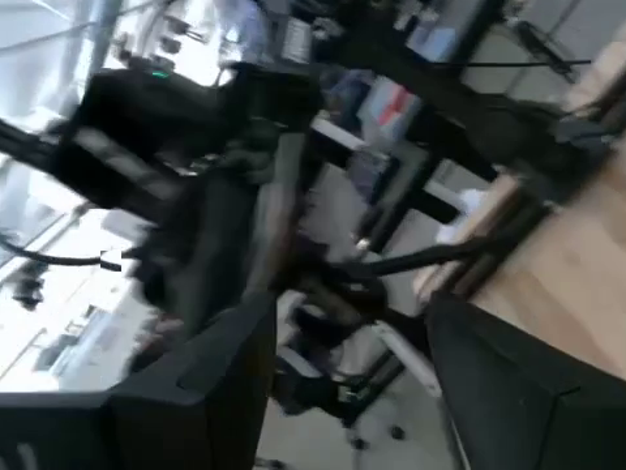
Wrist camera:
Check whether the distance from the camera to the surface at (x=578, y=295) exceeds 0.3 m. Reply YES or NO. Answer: YES.
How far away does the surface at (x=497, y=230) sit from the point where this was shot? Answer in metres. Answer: 0.676 m.
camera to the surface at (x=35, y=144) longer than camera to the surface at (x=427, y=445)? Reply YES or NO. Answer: NO.
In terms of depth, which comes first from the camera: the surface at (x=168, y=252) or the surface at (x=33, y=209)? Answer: The surface at (x=168, y=252).
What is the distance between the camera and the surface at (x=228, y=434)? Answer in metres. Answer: 0.065 m.
